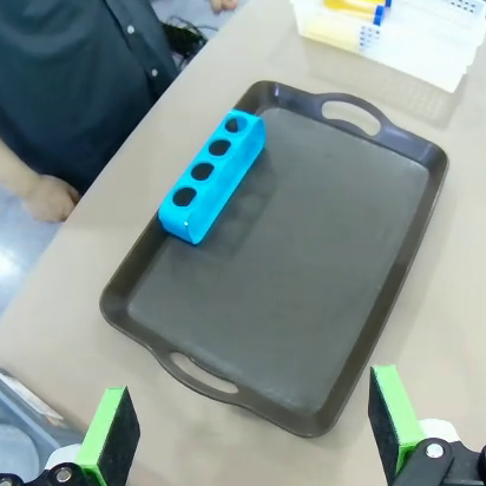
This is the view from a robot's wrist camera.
distance from camera to the small blue rack?
1) 9.3 in 2) 18.3 in 3) 36.0 in 4) 70.9 in
2) 18.3 in

Length of the small blue rack (longest side)?
1) 3.4 in 2) 6.8 in
2) 6.8 in

